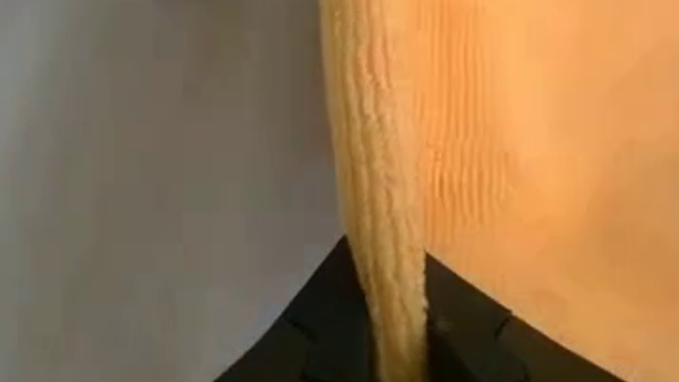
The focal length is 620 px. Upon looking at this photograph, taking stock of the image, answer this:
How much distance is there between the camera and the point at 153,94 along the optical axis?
6.80 inches

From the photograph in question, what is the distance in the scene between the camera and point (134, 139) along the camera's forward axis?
16.9 cm

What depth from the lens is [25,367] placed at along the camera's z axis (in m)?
0.153

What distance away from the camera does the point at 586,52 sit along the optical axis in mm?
164

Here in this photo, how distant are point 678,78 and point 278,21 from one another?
0.109m

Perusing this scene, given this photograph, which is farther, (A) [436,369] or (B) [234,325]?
(B) [234,325]

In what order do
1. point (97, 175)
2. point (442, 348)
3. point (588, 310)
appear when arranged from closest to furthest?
point (442, 348) < point (588, 310) < point (97, 175)

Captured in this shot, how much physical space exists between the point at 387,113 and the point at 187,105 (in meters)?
0.096

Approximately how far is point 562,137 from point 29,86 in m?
0.148

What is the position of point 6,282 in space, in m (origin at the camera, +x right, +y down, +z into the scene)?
(-0.086, 0.024, 0.160)

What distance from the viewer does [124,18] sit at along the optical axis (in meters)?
0.181

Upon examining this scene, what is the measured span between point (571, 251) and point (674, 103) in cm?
5.0

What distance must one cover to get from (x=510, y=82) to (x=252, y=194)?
7.3cm

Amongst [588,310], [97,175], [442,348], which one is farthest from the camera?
[97,175]

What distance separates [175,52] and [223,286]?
0.227 feet

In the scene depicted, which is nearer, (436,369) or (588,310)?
(436,369)

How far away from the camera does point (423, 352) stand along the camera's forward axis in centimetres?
8.0

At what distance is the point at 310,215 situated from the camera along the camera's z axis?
0.525 ft

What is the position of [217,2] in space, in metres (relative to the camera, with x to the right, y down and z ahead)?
(-0.036, -0.056, 0.180)

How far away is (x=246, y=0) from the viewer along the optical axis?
180mm

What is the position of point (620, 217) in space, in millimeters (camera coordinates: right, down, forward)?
(69, 6, 152)

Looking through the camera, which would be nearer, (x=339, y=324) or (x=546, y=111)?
(x=339, y=324)

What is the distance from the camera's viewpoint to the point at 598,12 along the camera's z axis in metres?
0.168
